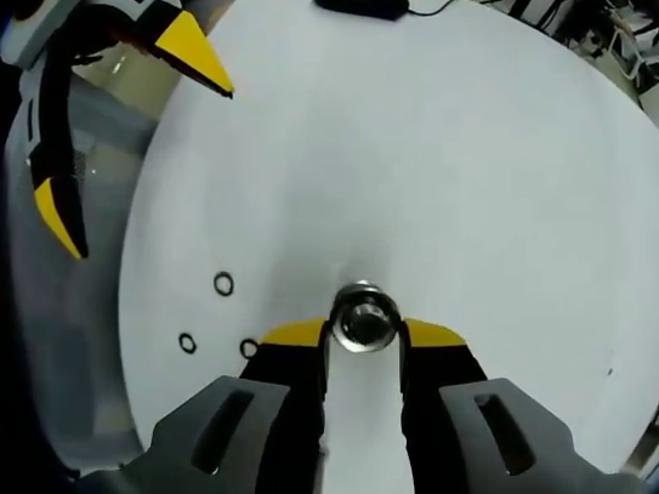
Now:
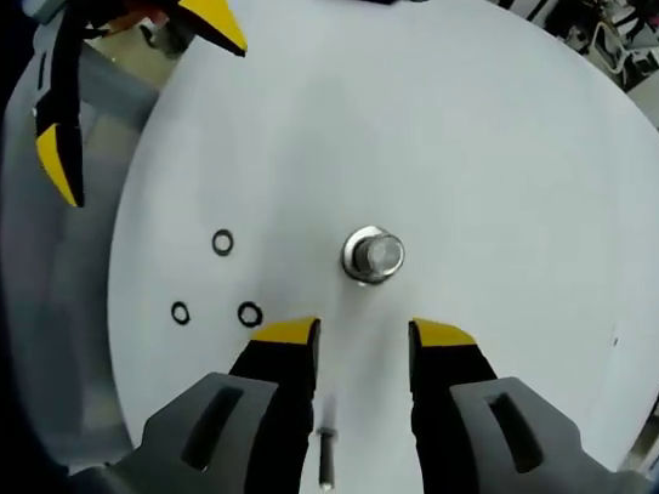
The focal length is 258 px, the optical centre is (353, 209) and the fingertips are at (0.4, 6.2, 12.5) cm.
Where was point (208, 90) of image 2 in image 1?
[205, 120]
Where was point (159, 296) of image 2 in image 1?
[167, 327]
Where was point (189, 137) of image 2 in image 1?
[190, 167]
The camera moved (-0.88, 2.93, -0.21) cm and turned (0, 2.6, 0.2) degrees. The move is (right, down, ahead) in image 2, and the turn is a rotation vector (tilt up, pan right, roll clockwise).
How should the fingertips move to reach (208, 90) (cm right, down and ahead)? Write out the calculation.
Same point in image 1: (205, 120)
Lens distortion: too large to triangulate
Depth ≈ 19.1 cm
Right of the camera ≈ -13.4 cm
Down from the camera ≈ -11.0 cm
From the fingertips = (right, down, depth) - fingertips = (-13.4, -11.0, 19.1) - (0.4, 6.2, 12.5) = (-13.8, -17.2, 6.6) cm
Between the fingers? no
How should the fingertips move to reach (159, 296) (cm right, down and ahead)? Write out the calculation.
Same point in image 1: (167, 327)
Lens distortion: too large to triangulate
Depth ≈ 15.2 cm
Right of the camera ≈ -15.3 cm
Down from the camera ≈ 6.8 cm
From the fingertips = (right, down, depth) - fingertips = (-15.3, 6.8, 15.2) - (0.4, 6.2, 12.5) = (-15.7, 0.6, 2.7) cm
Between the fingers? no
